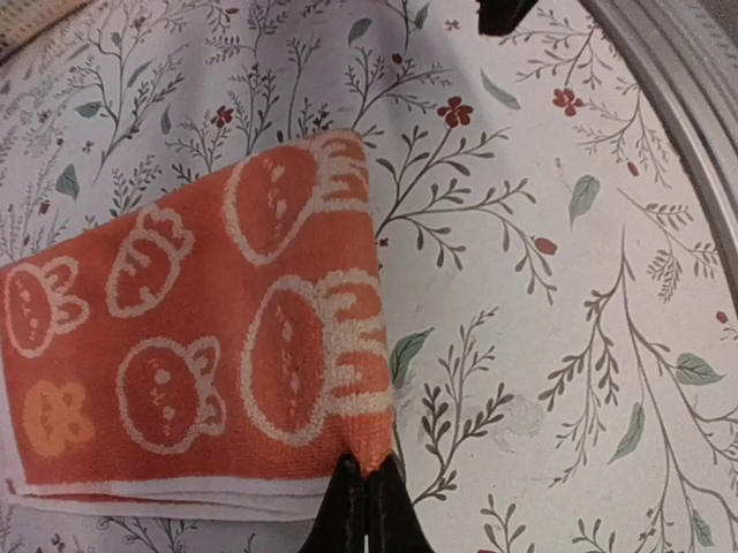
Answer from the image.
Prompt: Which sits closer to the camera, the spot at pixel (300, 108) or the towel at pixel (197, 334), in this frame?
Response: towel at pixel (197, 334)

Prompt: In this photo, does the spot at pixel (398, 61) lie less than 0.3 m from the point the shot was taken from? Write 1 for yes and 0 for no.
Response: 1

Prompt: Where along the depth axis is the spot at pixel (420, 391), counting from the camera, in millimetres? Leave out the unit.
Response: 146

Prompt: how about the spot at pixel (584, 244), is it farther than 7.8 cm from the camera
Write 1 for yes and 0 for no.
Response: 1

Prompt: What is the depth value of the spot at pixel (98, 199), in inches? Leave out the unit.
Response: 7.4

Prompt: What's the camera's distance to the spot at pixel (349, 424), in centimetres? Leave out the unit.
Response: 8.7

